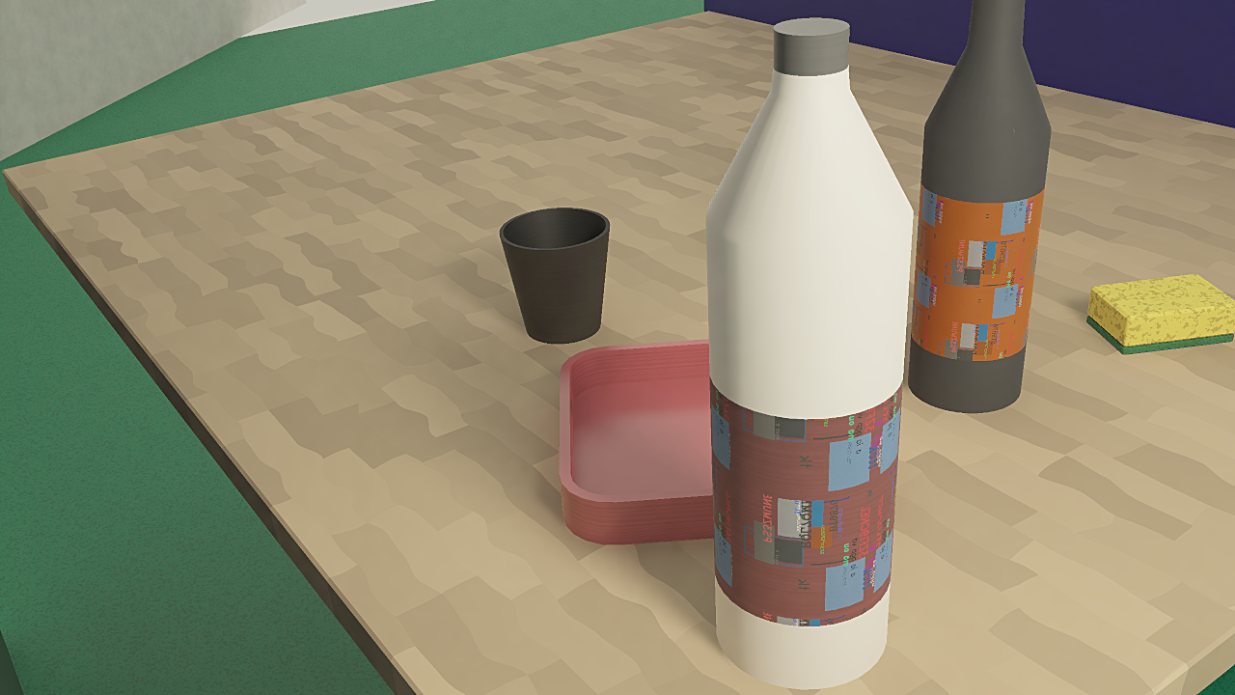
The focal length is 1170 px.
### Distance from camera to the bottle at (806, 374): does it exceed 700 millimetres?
Nope

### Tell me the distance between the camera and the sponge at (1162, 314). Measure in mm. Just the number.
833

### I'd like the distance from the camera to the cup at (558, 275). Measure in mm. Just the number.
874

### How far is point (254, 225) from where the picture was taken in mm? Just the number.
1178

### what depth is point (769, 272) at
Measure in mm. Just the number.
475

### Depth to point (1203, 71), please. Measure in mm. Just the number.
1268

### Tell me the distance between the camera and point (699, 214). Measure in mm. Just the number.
1132

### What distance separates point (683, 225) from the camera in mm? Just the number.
1110

